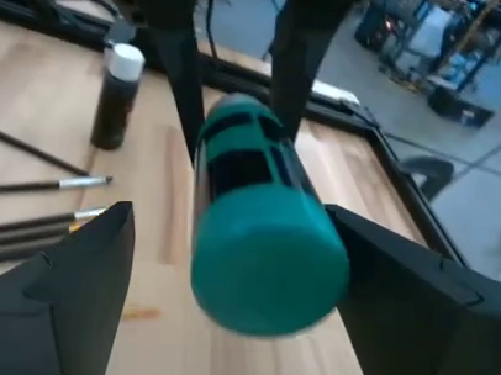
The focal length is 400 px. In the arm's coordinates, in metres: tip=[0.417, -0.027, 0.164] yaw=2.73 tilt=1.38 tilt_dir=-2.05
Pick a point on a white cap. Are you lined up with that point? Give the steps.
White cap: pixel (127, 59)
Going straight down, the gripper lands at: (232, 246)
Offset right in the picture ≈ -0.057 m
Offset up in the picture ≈ 0.258 m
Picture right, in the arm's axes = (cos(yaw), sin(yaw)) = (cos(2.73), sin(2.73)) = (-0.916, 0.400)
Picture up, in the arm's axes = (-sin(yaw), cos(yaw)) = (-0.400, -0.916)
Move = offset right × picture right + offset up × picture up = -0.057 × (-0.916, 0.400) + 0.258 × (-0.400, -0.916) = (-0.051, -0.259) m
Goal = tip + move = (0.417, -0.027) + (-0.051, -0.259) = (0.366, -0.286) m
Distance to move = √((-0.051)² + (-0.259)²) = 0.264 m
Lined up (within 0.02 m)? 0.264 ≥ 0.02, so no
